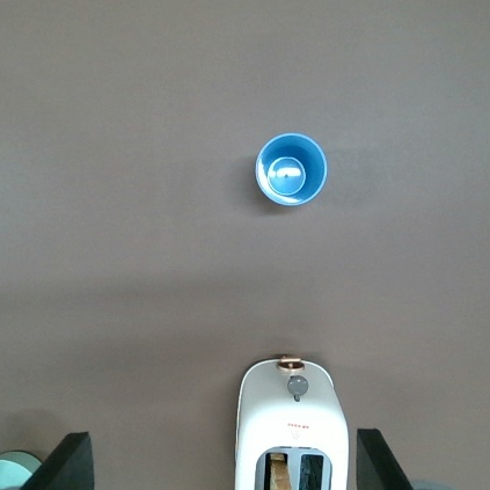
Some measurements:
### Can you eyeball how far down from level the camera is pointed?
84°

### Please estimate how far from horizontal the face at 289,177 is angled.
6°

